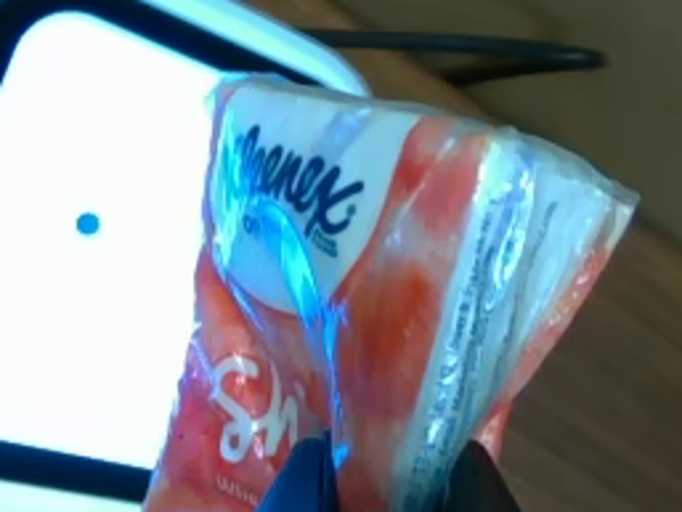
quick q: the surface at (99, 80) under 7 centimetres from the cam?
no
Along the viewing direction, how far away is the surface at (253, 412)?
11.2 centimetres
For this image, determine the depth of the surface at (627, 163).
31.6 centimetres
please estimate depth for the surface at (542, 415)
30.6 centimetres
